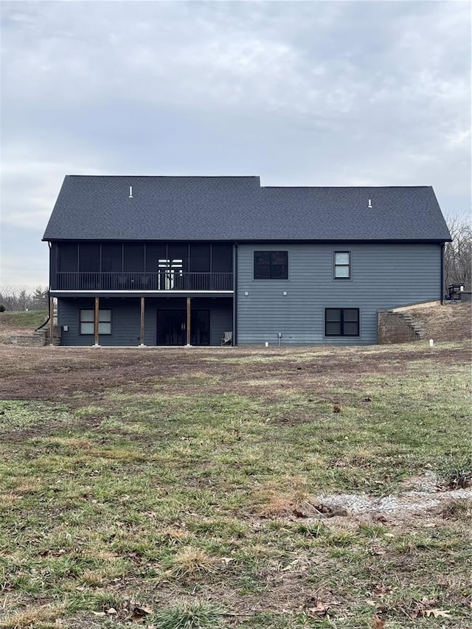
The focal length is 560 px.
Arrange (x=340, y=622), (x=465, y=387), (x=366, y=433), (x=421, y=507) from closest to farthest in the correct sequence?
(x=340, y=622) < (x=421, y=507) < (x=366, y=433) < (x=465, y=387)

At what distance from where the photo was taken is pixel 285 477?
482 cm

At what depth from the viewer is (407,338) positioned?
23172 mm

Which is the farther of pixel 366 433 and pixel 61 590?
pixel 366 433

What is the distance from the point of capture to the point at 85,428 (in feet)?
22.5

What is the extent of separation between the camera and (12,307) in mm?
67062

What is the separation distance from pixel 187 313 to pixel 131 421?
17.3 meters

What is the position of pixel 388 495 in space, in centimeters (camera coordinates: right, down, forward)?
(121, 143, 446)

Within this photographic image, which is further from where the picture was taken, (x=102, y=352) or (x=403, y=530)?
(x=102, y=352)

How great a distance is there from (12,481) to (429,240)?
23.2 meters

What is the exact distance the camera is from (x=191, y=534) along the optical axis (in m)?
3.64

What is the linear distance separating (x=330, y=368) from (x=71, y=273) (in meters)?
15.1

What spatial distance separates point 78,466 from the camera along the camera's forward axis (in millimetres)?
5164

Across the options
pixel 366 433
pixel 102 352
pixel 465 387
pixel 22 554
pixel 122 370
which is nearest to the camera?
pixel 22 554

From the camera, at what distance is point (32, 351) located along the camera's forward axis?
19562 millimetres

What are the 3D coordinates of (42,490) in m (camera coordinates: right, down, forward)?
(-1.55, 1.40, 4.49)

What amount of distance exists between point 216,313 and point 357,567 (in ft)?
77.0

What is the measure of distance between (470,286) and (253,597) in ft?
130

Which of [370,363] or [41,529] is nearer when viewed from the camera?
[41,529]

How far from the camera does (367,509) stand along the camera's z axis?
414 cm

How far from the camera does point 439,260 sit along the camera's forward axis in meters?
25.3

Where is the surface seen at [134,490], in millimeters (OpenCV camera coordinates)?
(-812, 1412, 4500)

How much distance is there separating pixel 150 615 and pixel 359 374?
9.61 meters
